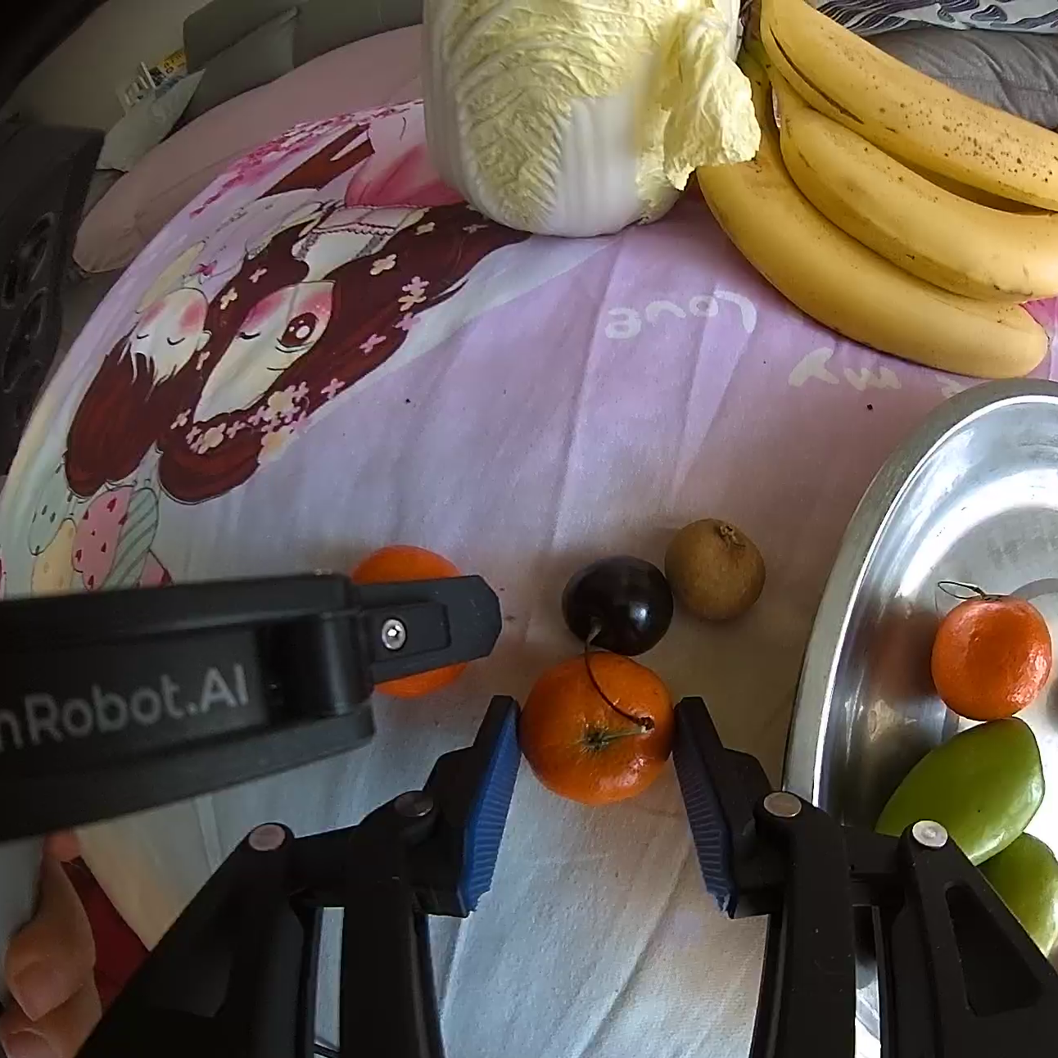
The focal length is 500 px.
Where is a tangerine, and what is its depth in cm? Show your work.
Pixel: (598, 715)
Edges: (561, 796), (632, 661)
Size in pixels = sqrt((632 - 561)**2 + (796 - 661)**2) = 153 px
Real size ~ 3.5 cm
Depth = focal length * real size / size in pixels = 500 * 3.5 / 153 = 11.4 cm
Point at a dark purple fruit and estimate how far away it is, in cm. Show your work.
Pixel: (616, 600)
Edges: (566, 586), (670, 619)
Size in pixels = sqrt((670 - 566)**2 + (619 - 586)**2) = 109 px
Real size ~ 2.8 cm
Depth = focal length * real size / size in pixels = 500 * 2.8 / 109 = 12.8 cm
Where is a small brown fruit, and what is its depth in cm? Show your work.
Pixel: (712, 559)
Edges: (676, 534), (749, 607)
Size in pixels = sqrt((749 - 676)**2 + (607 - 534)**2) = 103 px
Real size ~ 2.6 cm
Depth = focal length * real size / size in pixels = 500 * 2.6 / 103 = 12.6 cm
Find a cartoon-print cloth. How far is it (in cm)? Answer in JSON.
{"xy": [334, 363], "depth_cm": 17.4}
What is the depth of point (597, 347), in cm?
15.9
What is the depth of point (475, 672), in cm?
13.7
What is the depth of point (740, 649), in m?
0.131
